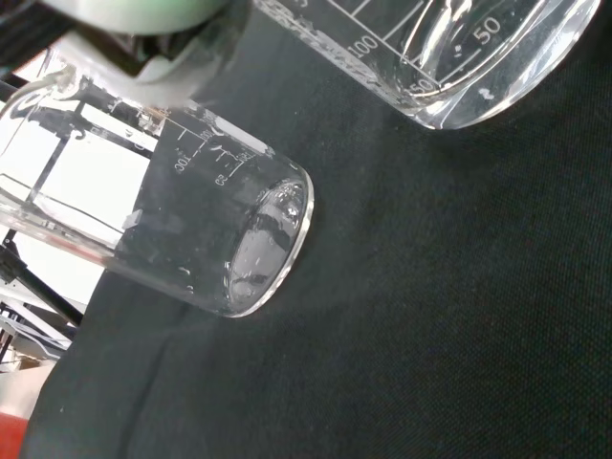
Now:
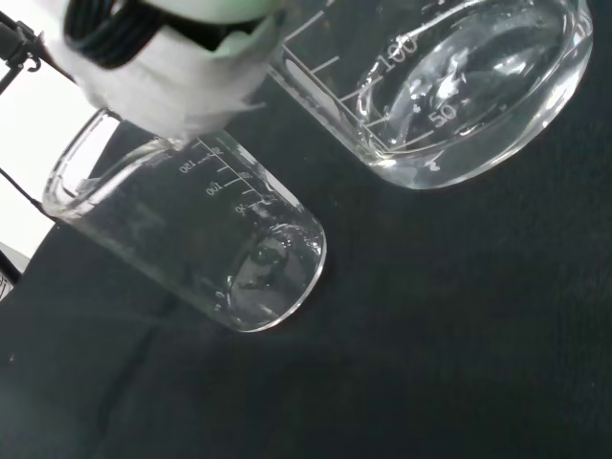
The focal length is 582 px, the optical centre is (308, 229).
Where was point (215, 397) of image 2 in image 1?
[214, 395]
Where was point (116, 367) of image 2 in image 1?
[137, 390]
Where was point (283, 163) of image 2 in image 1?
[277, 133]
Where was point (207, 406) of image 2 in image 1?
[206, 408]
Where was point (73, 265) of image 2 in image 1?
[114, 302]
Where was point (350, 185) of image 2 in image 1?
[335, 125]
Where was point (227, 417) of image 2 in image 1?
[223, 414]
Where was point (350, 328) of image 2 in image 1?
[337, 275]
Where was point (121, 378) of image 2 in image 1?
[141, 400]
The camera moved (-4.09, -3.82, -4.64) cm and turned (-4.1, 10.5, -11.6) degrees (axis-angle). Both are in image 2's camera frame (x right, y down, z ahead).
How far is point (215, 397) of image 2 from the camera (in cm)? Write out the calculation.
Same point in image 1: (214, 395)
Lens distortion: small
Corrected for the turn = (214, 395) rotated by (4.1, -10.5, 11.6) degrees = (74, 325)
Shift in x = 74 - 215 = -141 px
Pixels from centre = 74 - 308 = -234 px
Depth = (focal length × move right - pixels from centre × move ahead) / shift = (582 × (-4.09) - (-234) × (-4.64)) / (-141) = (-2380.38 - 1085.76) / (-141) = -3466.14 / (-141) = 24.6 cm
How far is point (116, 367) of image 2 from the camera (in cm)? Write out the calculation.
Same point in image 1: (137, 390)
Lens distortion: small
Corrected for the turn = (137, 390) rotated by (4.1, -10.5, 11.6) degrees = (-10, 306)
Shift in x = -10 - 116 = -126 px
Pixels from centre = -10 - 308 = -318 px
Depth = (focal length × move right - pixels from centre × move ahead) / shift = (582 × (-4.09) - (-318) × (-4.64)) / (-126) = (-2380.38 - 1475.52) / (-126) = -3855.9 / (-126) = 30.6 cm
